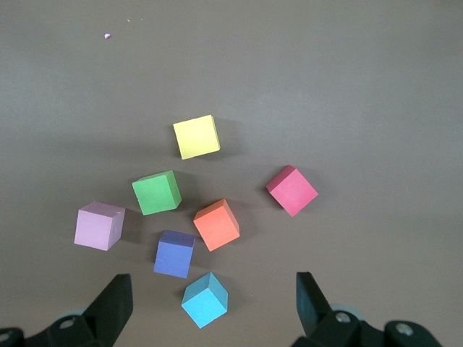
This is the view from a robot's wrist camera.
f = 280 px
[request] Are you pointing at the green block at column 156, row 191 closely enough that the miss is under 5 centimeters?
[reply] no
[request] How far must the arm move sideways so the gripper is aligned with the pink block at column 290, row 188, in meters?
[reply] 0.109 meters to the right
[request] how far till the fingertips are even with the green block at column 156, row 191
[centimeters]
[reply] 30.6 centimeters
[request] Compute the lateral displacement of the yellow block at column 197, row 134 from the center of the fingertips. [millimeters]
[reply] 45 millimeters to the left
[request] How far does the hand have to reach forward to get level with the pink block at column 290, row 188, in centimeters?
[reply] 30.6 centimeters
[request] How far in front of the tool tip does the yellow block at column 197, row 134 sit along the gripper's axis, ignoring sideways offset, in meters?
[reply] 0.306 meters
